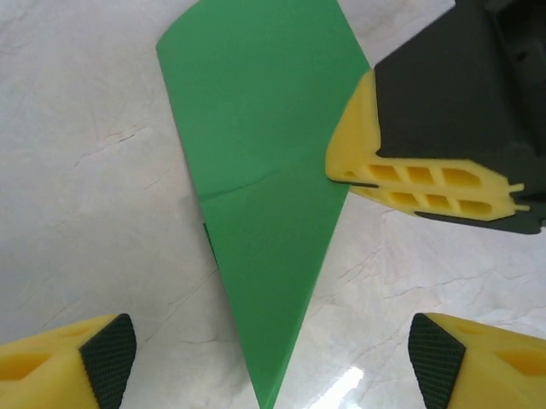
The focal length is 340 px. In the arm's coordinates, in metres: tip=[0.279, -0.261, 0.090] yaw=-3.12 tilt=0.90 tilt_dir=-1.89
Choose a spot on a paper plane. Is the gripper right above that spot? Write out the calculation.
Paper plane: pixel (260, 170)
Going straight down, the gripper lands at: (209, 335)
Error right in the picture ≈ 0.014 m
Error up in the picture ≈ 0.074 m
Picture right, in the arm's axes = (cos(yaw), sin(yaw)) = (cos(-3.12), sin(-3.12)) = (-1.000, -0.022)
Picture up, in the arm's axes = (-sin(yaw), cos(yaw)) = (0.022, -1.000)
Move = error right × picture right + error up × picture up = 0.014 × (-1.000, -0.022) + 0.074 × (0.022, -1.000) = (-0.012, -0.074) m
Goal = tip + move = (0.279, -0.261) + (-0.012, -0.074) = (0.267, -0.335) m
Length of the move = √((-0.012)² + (-0.074)²) = 0.075 m
Lined up (within 0.02 m)? 0.075 ≥ 0.02, so no
